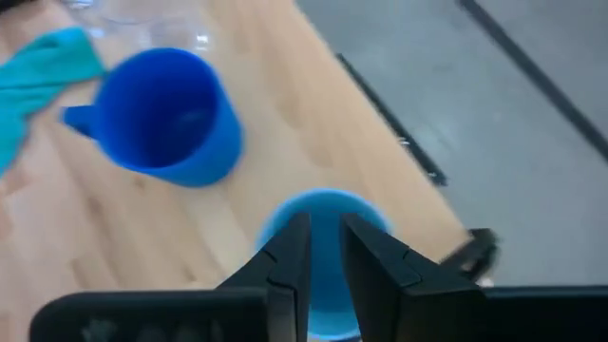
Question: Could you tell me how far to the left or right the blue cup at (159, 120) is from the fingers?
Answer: Left 13.0 centimeters.

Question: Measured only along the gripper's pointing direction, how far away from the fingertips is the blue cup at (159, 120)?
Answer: 15.9 centimeters.

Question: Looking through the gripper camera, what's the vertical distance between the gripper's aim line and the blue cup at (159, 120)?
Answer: Up 0.4 centimeters.

